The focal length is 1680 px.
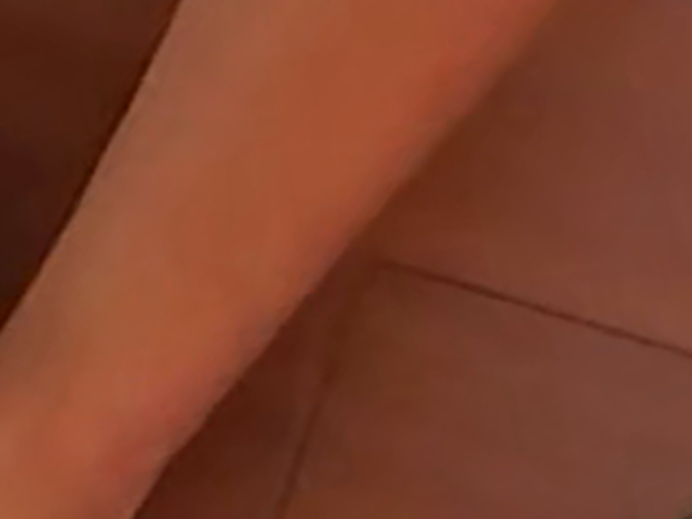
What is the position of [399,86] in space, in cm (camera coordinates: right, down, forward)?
(1.1, -3.5, 33.8)

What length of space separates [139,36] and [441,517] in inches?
6.33

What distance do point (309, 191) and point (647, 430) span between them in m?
0.155

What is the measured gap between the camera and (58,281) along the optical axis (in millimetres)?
361

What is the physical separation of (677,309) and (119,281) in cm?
17.9

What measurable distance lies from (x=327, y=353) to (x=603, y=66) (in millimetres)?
115

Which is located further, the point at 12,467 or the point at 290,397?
the point at 290,397

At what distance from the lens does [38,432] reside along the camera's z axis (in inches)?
13.89

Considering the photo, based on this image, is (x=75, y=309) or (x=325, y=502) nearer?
(x=75, y=309)

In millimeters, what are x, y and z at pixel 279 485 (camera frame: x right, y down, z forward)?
(-18, 61, 451)

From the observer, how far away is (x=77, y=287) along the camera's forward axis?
0.358 meters

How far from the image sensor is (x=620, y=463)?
45.2 cm

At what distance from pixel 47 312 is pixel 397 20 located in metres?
0.097

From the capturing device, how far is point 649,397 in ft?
1.503

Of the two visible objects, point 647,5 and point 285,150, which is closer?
point 285,150

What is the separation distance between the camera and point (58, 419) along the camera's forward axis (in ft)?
1.158

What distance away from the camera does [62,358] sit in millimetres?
354

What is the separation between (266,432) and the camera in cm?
45.7

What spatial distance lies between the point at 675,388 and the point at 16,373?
0.191 meters

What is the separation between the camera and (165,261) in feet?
1.151

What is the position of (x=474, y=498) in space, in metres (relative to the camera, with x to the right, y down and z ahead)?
(0.034, 0.064, 0.450)
